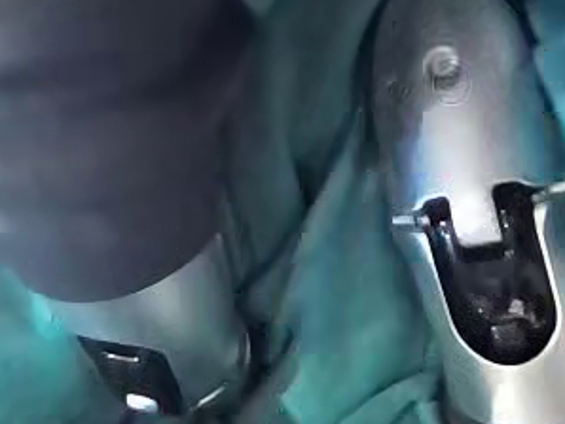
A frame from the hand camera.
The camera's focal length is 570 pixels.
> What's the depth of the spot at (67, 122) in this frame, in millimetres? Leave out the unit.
82
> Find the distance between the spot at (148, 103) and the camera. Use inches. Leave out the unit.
3.2
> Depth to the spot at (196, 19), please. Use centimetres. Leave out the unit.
7.9
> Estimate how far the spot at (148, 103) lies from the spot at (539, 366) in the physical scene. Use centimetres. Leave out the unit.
7.1
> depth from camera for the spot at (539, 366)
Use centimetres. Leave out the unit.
8.7
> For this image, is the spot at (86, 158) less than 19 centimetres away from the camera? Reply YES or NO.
YES
